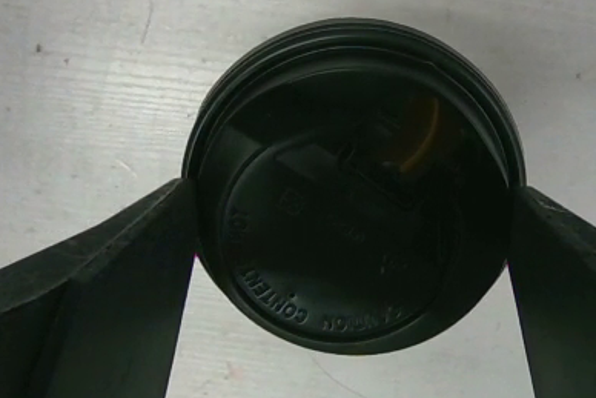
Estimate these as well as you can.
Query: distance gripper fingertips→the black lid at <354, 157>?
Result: 14 millimetres
